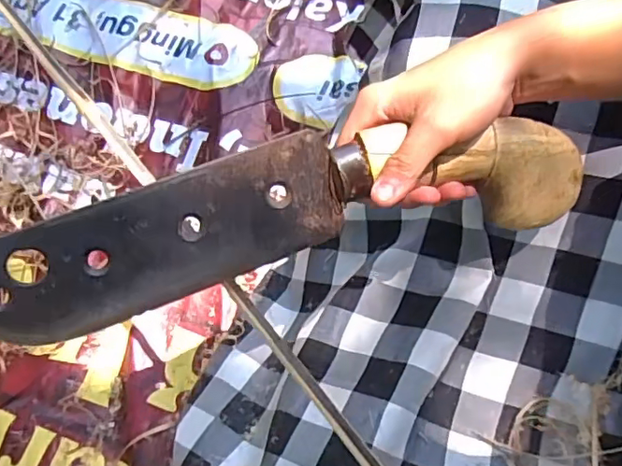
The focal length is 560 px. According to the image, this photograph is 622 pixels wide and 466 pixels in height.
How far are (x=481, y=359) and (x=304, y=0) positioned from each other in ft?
1.663

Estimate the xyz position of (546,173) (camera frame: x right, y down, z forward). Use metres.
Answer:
(0.149, -0.038, 0.354)

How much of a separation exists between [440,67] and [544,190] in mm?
108

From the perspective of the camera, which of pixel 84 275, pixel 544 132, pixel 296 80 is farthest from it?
pixel 296 80

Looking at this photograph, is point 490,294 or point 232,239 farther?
point 490,294

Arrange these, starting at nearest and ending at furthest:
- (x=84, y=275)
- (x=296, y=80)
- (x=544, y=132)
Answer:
(x=84, y=275), (x=544, y=132), (x=296, y=80)

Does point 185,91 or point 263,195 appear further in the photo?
point 185,91

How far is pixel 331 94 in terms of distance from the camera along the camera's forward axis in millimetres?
652

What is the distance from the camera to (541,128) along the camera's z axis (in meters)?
0.349

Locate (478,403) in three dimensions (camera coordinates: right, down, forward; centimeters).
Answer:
(11.7, 11.9, 39.9)

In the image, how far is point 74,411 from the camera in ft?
1.899

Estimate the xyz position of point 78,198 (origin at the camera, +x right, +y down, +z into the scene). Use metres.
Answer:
(-0.268, -0.041, 0.642)

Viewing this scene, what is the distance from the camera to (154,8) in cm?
70.9

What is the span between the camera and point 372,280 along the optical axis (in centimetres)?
43.8

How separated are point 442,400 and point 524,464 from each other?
0.209ft

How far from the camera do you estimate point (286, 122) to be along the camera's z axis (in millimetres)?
648

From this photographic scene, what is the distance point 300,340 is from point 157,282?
0.168 meters

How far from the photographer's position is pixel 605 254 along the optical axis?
0.398 m

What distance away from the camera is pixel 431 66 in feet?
1.070

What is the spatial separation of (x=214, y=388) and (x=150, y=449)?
5.36 inches

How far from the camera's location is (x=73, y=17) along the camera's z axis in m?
0.719

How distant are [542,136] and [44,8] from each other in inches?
26.11

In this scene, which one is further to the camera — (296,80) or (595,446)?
(296,80)
